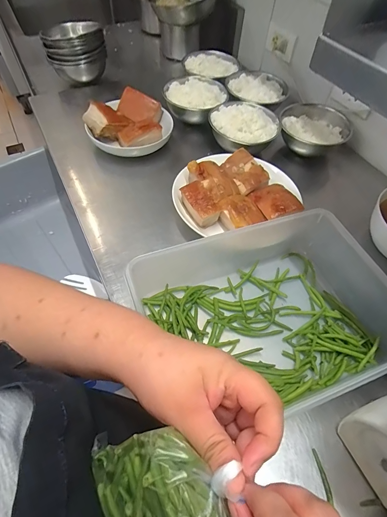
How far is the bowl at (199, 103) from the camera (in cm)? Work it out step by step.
Opposite edges: (163, 95), (228, 95)
True span ≈ 17.5 cm
Apparent span = 228 - 163 = 65 px
Focal length ≈ 300 px
Depth = focal length * true span / apparent span = 300 * 17.5 / 65 = 80.8 cm
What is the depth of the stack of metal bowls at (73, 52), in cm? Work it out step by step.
Opposite edges: (44, 51), (107, 51)
True span ≈ 18.4 cm
Apparent span = 107 - 44 = 63 px
Depth = focal length * true span / apparent span = 300 * 18.4 / 63 = 87.6 cm
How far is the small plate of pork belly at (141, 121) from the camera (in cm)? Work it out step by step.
Opposite edges: (83, 120), (173, 120)
True span ≈ 22.0 cm
Apparent span = 173 - 83 = 90 px
Depth = focal length * true span / apparent span = 300 * 22.0 / 90 = 73.3 cm
